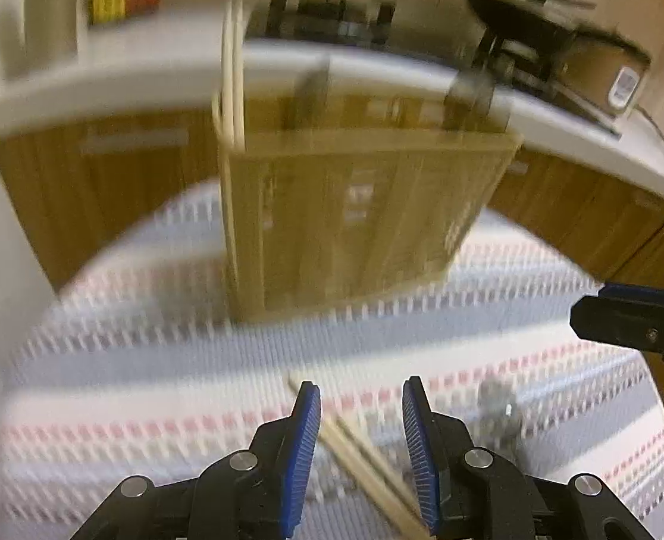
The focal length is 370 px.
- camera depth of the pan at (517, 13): 51.3 cm
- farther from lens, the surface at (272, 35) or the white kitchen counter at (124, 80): The surface at (272, 35)
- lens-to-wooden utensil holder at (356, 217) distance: 20.8 cm
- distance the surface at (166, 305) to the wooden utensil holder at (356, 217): 16.3 cm
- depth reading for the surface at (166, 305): 26.3 cm
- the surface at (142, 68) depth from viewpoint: 30.8 cm
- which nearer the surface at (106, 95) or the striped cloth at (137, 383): The striped cloth at (137, 383)
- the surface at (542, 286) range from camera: 33.7 cm
